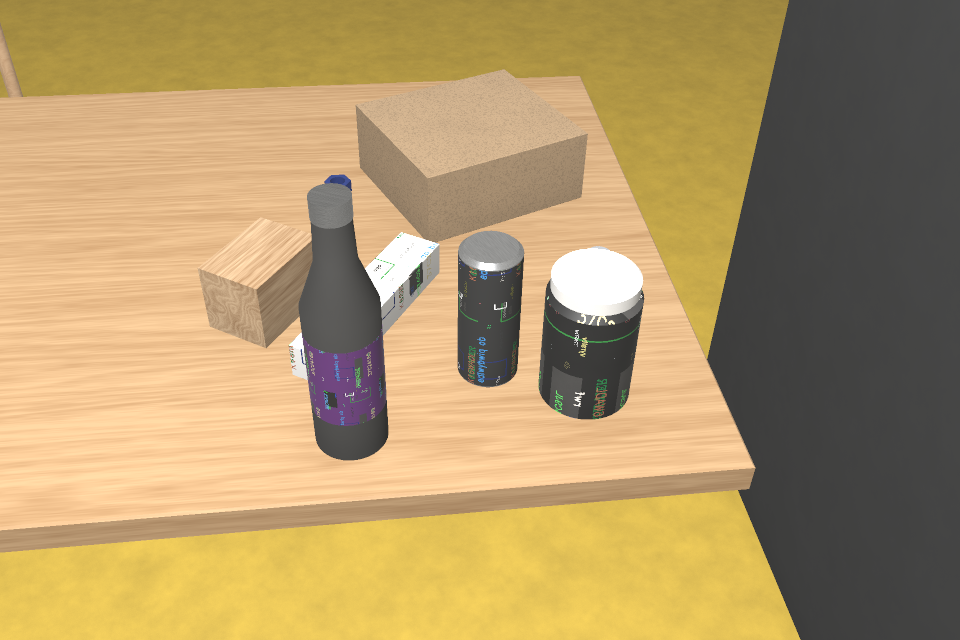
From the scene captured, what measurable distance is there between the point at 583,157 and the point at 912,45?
1.178 feet

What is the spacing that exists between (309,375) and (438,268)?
261 mm

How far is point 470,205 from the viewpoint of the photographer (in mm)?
1001

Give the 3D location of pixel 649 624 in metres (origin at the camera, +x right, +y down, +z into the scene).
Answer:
(0.245, 0.441, 1.401)

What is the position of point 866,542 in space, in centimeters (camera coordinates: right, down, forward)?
(46.9, 27.0, 117.5)

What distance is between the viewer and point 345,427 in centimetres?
75.0

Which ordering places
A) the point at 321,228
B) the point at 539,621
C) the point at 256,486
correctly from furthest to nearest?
the point at 539,621 > the point at 256,486 > the point at 321,228

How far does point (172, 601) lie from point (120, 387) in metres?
0.695

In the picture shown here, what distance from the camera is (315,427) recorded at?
774mm

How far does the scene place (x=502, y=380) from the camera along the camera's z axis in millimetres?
836

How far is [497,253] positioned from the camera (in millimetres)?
767

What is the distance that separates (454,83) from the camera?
110.9 cm

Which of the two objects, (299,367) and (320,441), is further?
(299,367)

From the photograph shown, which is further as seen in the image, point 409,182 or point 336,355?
point 409,182

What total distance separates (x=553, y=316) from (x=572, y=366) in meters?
0.045

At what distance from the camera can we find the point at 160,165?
111.5 centimetres

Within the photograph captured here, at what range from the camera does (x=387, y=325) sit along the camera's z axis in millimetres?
893
